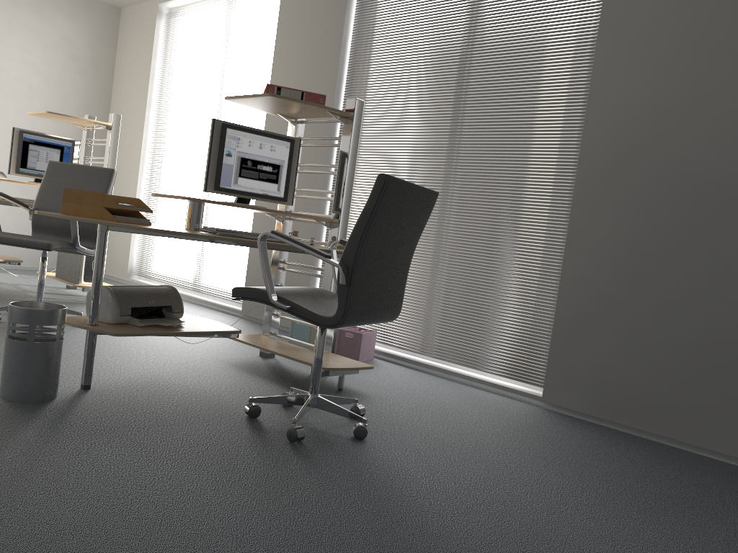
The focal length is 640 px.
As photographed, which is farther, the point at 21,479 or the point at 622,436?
the point at 622,436

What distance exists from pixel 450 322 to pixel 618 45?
1.88m

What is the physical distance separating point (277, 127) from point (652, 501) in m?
4.01

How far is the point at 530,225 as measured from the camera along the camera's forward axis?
12.5 feet

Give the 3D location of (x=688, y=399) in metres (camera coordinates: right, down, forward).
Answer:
(1.56, 0.60, 3.12)

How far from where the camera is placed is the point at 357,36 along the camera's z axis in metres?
4.81

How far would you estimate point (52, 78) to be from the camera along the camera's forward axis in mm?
6710

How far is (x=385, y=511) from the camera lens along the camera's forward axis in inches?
75.5

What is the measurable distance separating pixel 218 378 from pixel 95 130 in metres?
4.97

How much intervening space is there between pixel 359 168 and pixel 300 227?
691 mm

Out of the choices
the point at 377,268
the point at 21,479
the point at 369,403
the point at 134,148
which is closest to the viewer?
the point at 21,479

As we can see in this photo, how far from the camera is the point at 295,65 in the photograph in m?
5.16

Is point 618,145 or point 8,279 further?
point 8,279

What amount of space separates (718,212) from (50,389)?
3.08 metres

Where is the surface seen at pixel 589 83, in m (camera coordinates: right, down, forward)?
(1.24, -1.08, 3.60)

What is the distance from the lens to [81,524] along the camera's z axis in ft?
5.24

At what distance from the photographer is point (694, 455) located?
3.02 m

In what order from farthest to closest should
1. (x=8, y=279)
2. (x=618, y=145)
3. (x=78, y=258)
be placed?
(x=8, y=279), (x=78, y=258), (x=618, y=145)

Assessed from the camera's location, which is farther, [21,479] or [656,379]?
[656,379]

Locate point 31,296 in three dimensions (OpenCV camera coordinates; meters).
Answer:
(-2.67, 0.16, 5.06)

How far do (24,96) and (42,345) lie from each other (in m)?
5.11

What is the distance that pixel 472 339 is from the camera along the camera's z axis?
13.2ft

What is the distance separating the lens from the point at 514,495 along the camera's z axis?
220 cm
